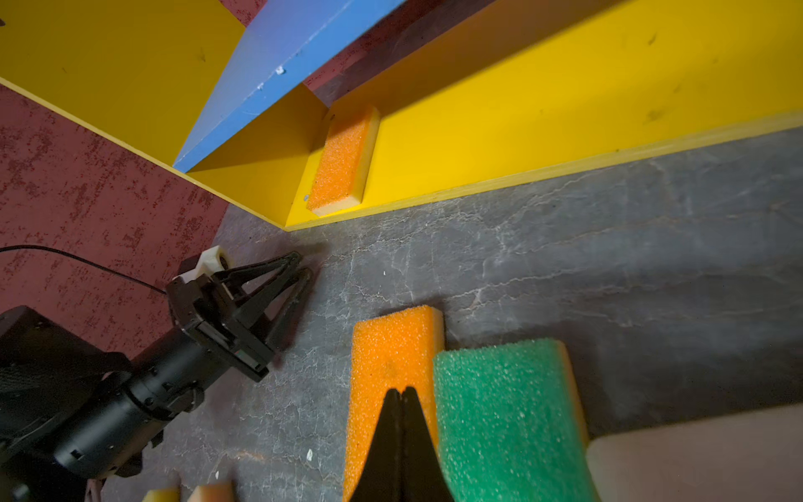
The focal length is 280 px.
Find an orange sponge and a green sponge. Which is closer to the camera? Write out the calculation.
Orange sponge: pixel (338, 185), depth ~ 28.9 cm
Green sponge: pixel (511, 426), depth ~ 13.5 cm
Compare the depths: 13.5 < 28.9
Closer: green sponge
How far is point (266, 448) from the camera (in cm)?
25.7
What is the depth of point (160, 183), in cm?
57.6
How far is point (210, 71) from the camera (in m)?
0.321
